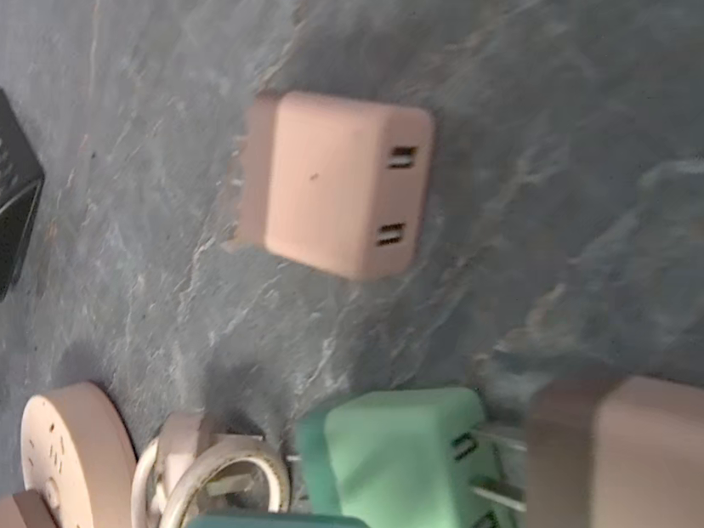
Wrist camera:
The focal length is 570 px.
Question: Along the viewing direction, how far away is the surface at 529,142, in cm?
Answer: 14.0 cm

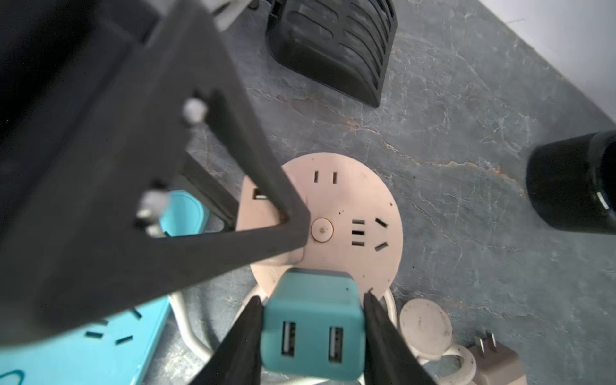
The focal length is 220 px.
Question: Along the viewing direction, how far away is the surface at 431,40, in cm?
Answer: 22.6 cm

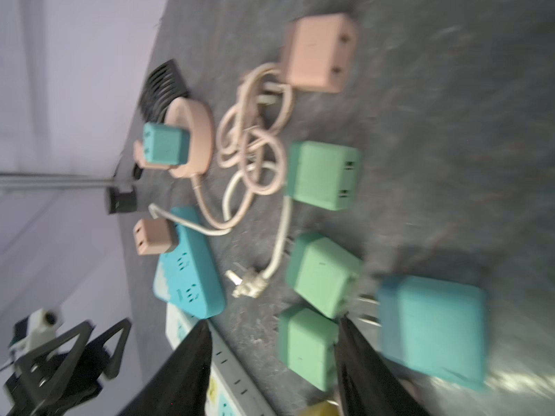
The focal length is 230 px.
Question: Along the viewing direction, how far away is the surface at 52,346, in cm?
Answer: 29.0 cm

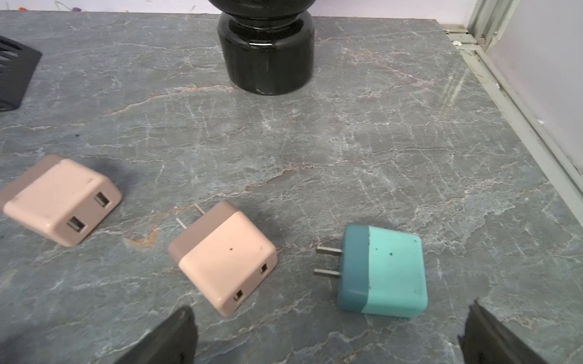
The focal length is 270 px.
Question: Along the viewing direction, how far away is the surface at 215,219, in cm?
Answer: 17.0 cm

